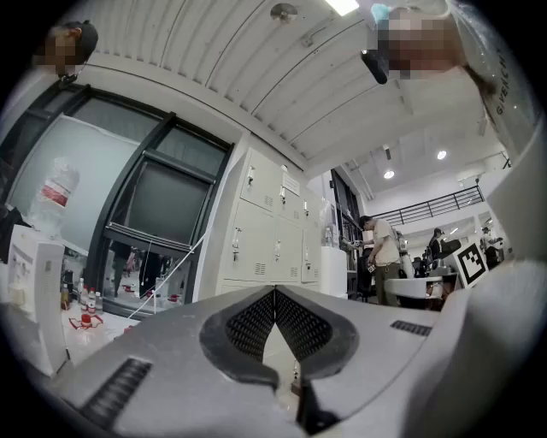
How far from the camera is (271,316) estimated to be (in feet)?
0.317

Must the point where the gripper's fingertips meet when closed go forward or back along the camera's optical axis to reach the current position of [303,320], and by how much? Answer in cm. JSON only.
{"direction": "back", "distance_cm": 3.9}

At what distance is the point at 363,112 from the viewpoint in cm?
119.3

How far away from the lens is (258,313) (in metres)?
0.083

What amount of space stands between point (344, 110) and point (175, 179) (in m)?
2.233

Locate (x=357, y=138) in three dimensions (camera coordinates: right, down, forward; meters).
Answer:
(1.213, -1.159, 1.484)

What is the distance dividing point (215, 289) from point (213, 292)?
0.042m

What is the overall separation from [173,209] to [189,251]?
0.463 m

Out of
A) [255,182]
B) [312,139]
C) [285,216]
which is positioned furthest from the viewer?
[312,139]

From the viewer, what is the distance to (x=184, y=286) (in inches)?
39.86

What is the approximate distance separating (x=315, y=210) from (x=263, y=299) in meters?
1.284

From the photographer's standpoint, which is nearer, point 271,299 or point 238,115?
point 271,299

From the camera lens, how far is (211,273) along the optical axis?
0.650m

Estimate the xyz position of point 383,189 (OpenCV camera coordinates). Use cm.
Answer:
(561.5, -148.9, 533.8)

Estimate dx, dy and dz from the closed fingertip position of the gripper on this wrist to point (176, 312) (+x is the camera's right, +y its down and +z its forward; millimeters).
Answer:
(-66, 3, -54)

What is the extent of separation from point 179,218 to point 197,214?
18.3cm

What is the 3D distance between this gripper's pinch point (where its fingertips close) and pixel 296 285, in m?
0.882

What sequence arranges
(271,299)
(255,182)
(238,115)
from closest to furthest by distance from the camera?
(271,299) → (255,182) → (238,115)

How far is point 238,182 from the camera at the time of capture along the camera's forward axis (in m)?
0.765

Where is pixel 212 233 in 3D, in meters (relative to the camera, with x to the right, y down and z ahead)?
(-0.449, 0.114, 0.895)

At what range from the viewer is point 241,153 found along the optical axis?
1.457 meters

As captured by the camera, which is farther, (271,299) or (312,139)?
(312,139)

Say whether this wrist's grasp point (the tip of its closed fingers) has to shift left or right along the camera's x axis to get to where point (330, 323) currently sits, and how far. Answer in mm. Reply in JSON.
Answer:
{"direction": "right", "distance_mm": 21}

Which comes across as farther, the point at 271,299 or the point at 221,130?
the point at 221,130

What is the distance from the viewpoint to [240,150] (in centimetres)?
144.7

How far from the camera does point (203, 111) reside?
1196mm

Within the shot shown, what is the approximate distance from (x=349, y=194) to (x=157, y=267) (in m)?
6.308
